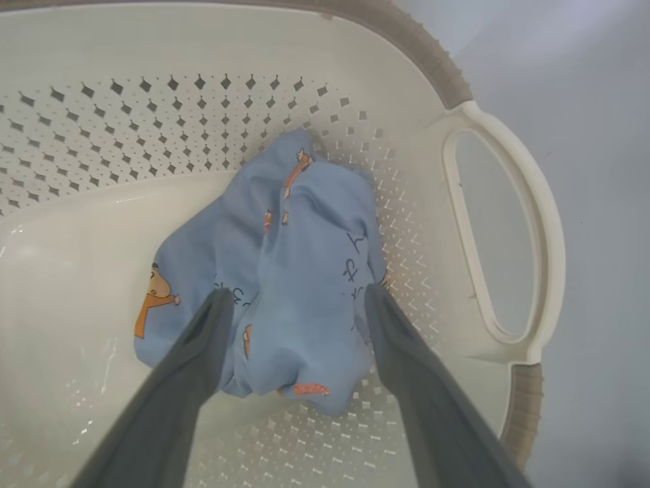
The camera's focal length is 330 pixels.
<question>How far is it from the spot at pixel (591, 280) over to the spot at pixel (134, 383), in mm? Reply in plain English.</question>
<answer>Straight-line distance, the spot at pixel (591, 280) to the spot at pixel (134, 383): 443mm.</answer>
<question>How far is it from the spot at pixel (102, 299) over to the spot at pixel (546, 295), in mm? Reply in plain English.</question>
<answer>Straight-line distance, the spot at pixel (102, 299) to the spot at pixel (546, 295): 267mm.</answer>
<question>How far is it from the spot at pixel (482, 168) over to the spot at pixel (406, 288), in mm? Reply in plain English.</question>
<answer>Straight-line distance, the spot at pixel (482, 168) to the spot at pixel (406, 288): 207mm.</answer>
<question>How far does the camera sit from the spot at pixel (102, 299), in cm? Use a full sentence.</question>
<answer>The estimated depth of the spot at pixel (102, 299) from the camera is 23.3cm.</answer>
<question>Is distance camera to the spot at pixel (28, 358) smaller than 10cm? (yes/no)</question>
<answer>no</answer>
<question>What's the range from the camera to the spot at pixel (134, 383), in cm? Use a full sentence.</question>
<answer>The camera sees the spot at pixel (134, 383) at a depth of 23.1cm.</answer>
